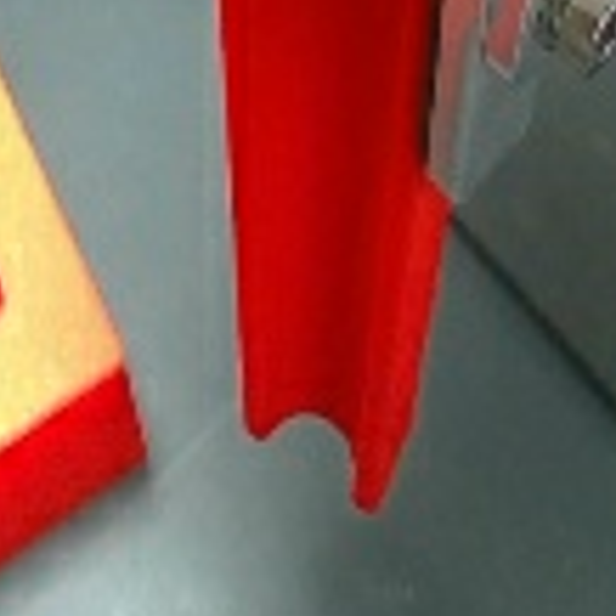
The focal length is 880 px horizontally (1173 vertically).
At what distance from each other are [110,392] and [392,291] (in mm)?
113

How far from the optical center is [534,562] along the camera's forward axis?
11.54 inches

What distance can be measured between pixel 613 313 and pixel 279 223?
0.514ft

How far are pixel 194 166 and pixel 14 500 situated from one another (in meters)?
0.131

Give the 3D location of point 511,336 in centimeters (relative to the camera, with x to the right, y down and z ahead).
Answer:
(7.5, 0.7, 32.8)

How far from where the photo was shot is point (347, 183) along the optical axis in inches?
7.53

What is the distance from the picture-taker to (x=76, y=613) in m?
0.287

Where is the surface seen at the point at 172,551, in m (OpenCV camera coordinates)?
(-0.044, 0.059, 0.295)

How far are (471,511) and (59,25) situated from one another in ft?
0.797

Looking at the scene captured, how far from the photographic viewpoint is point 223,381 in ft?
1.053

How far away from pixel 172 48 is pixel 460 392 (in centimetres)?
17.5

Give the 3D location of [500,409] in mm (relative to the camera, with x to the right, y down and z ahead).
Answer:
(68, 27, 316)

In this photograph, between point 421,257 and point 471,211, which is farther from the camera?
point 471,211

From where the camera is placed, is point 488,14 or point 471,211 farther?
point 471,211

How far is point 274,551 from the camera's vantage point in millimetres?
295

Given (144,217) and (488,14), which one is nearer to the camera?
(488,14)

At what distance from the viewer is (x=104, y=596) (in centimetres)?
28.9

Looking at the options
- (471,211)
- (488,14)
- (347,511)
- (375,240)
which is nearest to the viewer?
(488,14)

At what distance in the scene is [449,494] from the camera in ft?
0.995

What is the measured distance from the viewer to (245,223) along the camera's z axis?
198 mm

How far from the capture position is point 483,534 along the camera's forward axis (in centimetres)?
29.7

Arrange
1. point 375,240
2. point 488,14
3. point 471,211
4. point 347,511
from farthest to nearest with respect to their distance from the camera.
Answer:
1. point 471,211
2. point 347,511
3. point 375,240
4. point 488,14
